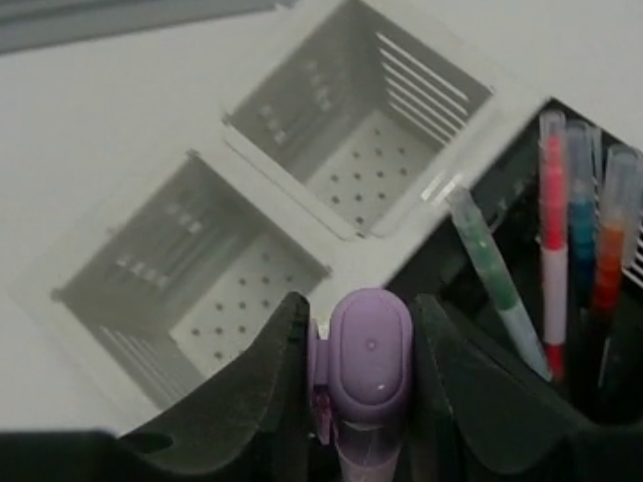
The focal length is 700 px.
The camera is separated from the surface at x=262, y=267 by 0.365 meters.
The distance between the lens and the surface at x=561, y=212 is 0.246 meters.
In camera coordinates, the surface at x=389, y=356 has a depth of 0.120 meters.
